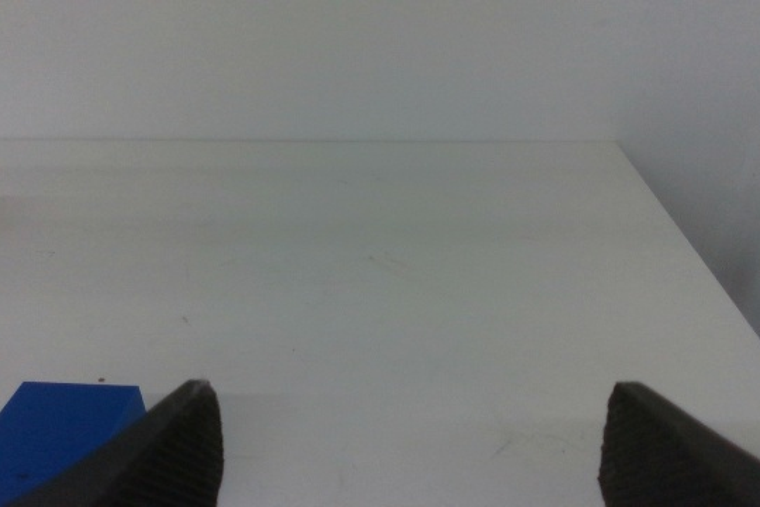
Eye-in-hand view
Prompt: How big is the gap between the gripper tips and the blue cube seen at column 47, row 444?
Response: I'd put it at 181 millimetres.

